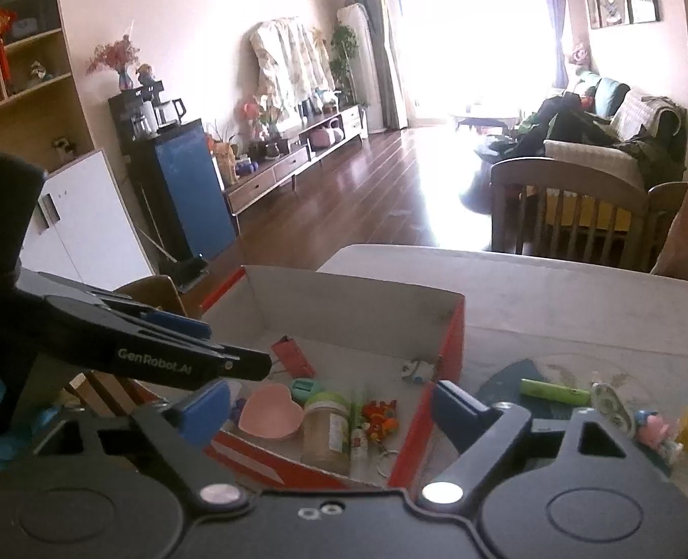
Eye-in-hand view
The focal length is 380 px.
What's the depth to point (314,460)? Relative to the camera, point (314,460) sits at a depth of 0.31 metres.
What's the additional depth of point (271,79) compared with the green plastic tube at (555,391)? The depth gap between the green plastic tube at (555,391) and the farther point (271,79) is 2.74 metres.
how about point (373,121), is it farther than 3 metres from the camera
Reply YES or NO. YES
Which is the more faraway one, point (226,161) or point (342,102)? Depth comparison of point (226,161) and point (342,102): the farther is point (342,102).
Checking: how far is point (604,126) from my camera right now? The distance between the camera and point (604,126) comes out to 1.95 metres.
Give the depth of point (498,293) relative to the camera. Looking through the camera, point (498,293) is about 0.52 metres away.
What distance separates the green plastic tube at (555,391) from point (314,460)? In the real scene, the green plastic tube at (555,391) and point (314,460) are separated by 0.26 metres, point to point.
